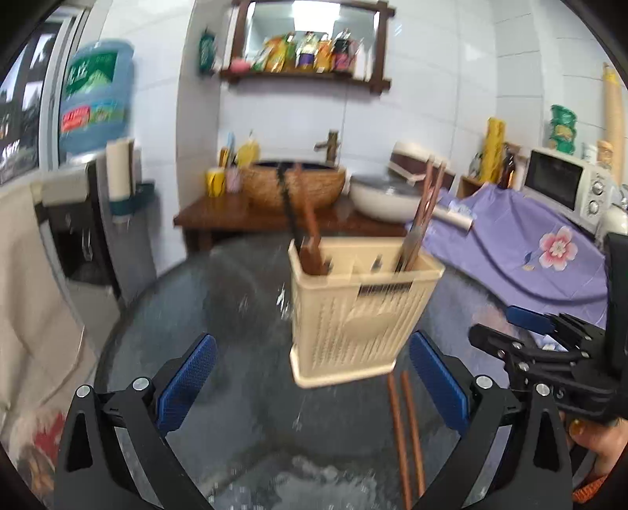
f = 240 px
So which is further, pixel (342, 173) or the brown stick at (313, 230)? Use a full sentence.
=> Of pixel (342, 173) and the brown stick at (313, 230), the camera is farther from pixel (342, 173).
So which is further, pixel (271, 237) or the beige slotted utensil basket at (353, 310)? Use a full sentence.
=> Of pixel (271, 237) and the beige slotted utensil basket at (353, 310), the camera is farther from pixel (271, 237).
So which is further, pixel (225, 446) or pixel (447, 282)? Use a full sentence.
=> Of pixel (225, 446) and pixel (447, 282), the camera is farther from pixel (447, 282).
So which is further, pixel (487, 155) or pixel (434, 339)? Use a full sentence.
=> Of pixel (487, 155) and pixel (434, 339), the camera is farther from pixel (487, 155).
Let me know the depth of pixel (275, 269). Use a full sentence.
=> Pixel (275, 269) is at a depth of 486 mm.
